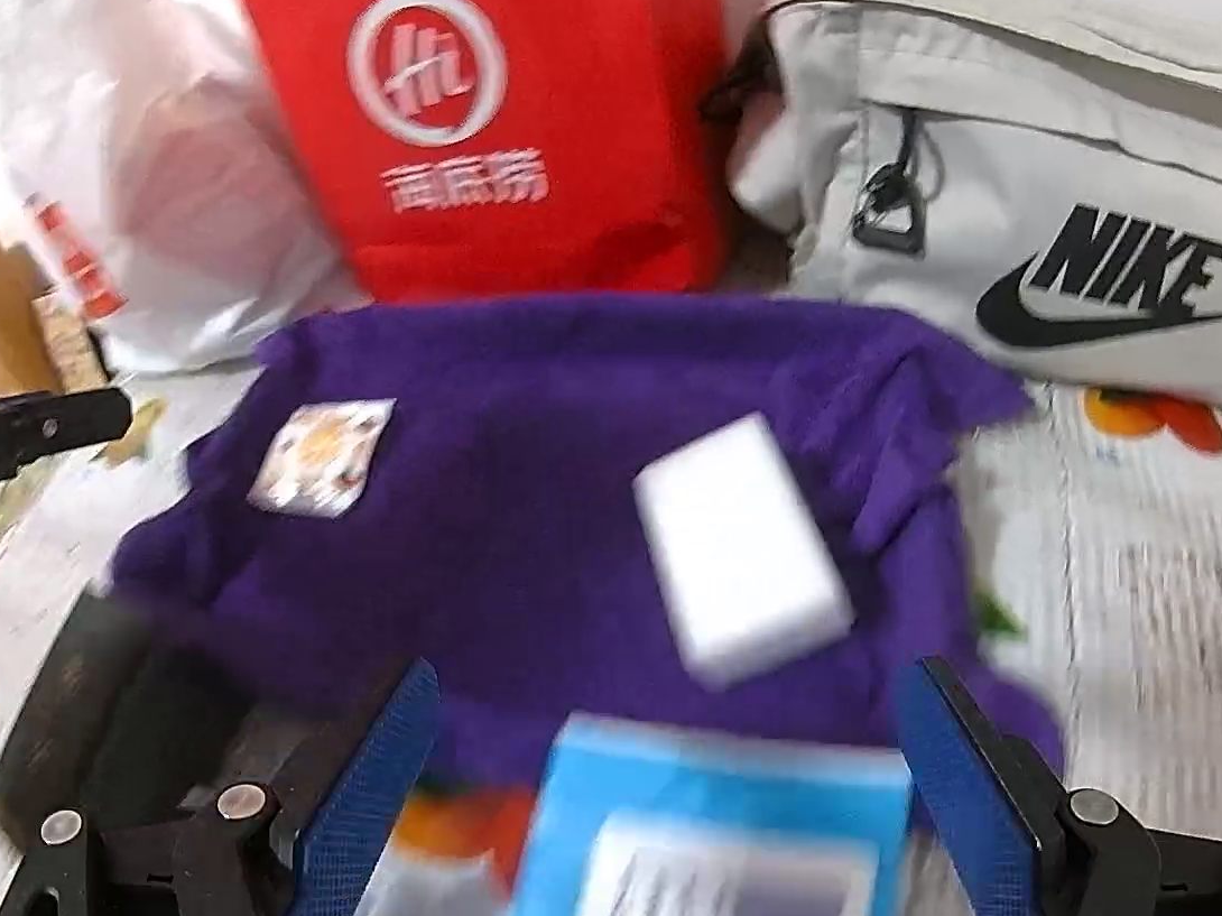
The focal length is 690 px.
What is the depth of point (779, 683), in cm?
21.6
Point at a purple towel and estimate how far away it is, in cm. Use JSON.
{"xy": [488, 554], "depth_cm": 27.1}
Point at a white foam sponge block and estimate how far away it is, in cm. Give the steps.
Position in the image: (750, 584)
Edges: (661, 588), (812, 518)
Span in the image = sqrt((812 - 661)^2 + (588 - 518)^2) = 166 px
Physical span ≈ 5.3 cm
Distance = focal length * physical span / span in the image = 690 * 5.3 / 166 = 22.0 cm
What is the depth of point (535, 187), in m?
0.311
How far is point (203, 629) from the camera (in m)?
0.218
